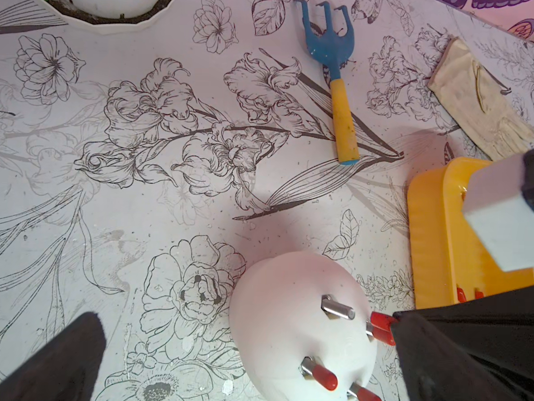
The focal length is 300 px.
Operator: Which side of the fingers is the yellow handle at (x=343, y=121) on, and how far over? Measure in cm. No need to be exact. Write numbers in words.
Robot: Eleven centimetres right.
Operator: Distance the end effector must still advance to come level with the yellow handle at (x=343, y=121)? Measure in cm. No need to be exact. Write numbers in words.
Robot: Thirty centimetres.
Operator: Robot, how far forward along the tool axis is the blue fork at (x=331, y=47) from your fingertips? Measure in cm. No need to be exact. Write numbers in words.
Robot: Thirty-five centimetres.
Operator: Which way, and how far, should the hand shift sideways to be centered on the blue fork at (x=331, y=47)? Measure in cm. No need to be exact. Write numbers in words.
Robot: Ten centimetres right.
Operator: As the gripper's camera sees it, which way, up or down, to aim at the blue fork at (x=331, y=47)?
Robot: Up.
